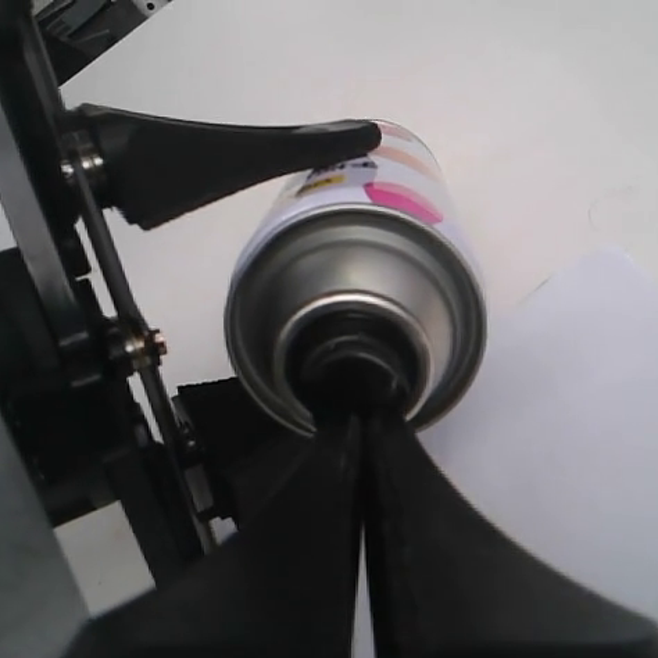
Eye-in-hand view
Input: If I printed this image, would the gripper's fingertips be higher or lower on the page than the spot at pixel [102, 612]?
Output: higher
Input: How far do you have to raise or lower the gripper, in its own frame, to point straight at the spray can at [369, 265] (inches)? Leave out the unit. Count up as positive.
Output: 1.3
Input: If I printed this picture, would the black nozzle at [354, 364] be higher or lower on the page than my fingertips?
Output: higher
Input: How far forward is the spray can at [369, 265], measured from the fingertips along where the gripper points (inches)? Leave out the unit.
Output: 1.3
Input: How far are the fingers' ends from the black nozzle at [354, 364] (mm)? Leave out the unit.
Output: 25
